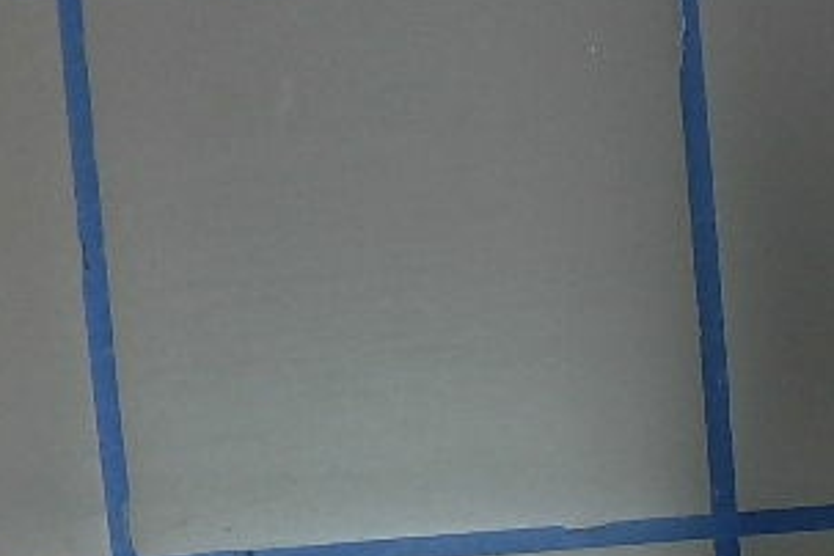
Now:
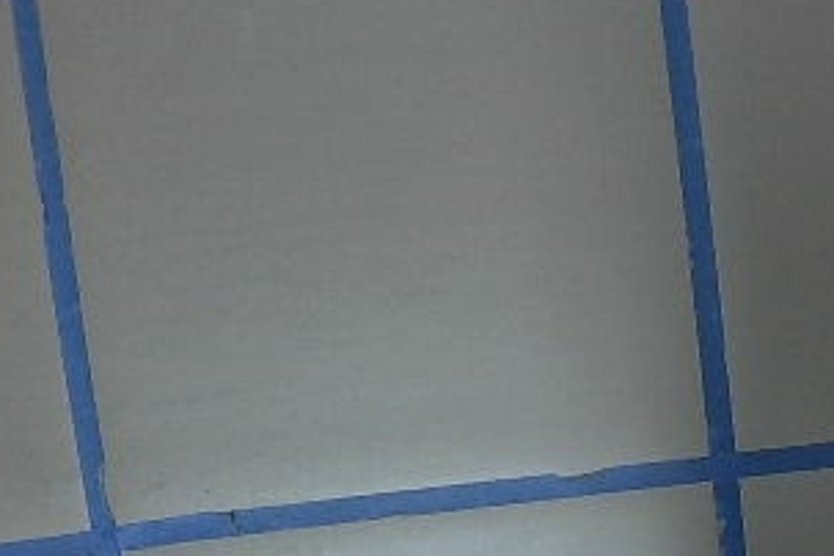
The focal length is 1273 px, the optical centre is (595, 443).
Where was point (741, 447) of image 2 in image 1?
[743, 507]
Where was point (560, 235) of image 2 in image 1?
[575, 297]
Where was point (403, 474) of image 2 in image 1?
[416, 521]
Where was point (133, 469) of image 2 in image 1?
[156, 506]
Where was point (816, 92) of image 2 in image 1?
[824, 171]
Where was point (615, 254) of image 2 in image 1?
[627, 318]
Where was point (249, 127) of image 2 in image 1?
[282, 185]
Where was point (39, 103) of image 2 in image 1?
[83, 154]
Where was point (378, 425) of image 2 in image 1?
[394, 472]
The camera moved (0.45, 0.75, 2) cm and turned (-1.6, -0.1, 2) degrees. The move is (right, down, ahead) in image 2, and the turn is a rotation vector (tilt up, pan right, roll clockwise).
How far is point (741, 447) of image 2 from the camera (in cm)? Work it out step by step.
Same point in image 1: (743, 507)
Lens distortion: small
Without the rotation = (743, 507) rotated by (1.6, 0.1, -2) degrees = (747, 466)
Disparity in y = 466 − 447 = 19 px
Pixels from centre = 466 − 443 = 23 px
Depth = (focal length × move down − pixels from centre × move ahead) ÷ disparity = (1273 × 0.75 − 23 × 2) ÷ 19 = (954.75 − 46) ÷ 19 = 908.75 ÷ 19 = 47.8 cm
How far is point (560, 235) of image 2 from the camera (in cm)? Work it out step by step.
Same point in image 1: (575, 297)
Lens distortion: small
Without the rotation = (575, 297) rotated by (1.6, 0.1, -2) degrees = (571, 262)
Disparity in y = 262 − 235 = 27 px
Pixels from centre = 262 − 443 = -181 px
Depth = (focal length × move down − pixels from centre × move ahead) ÷ disparity = (1273 × 0.75 − (-181) × 2) ÷ 27 = (954.75 − (-362)) ÷ 27 = 1316.75 ÷ 27 = 48.8 cm
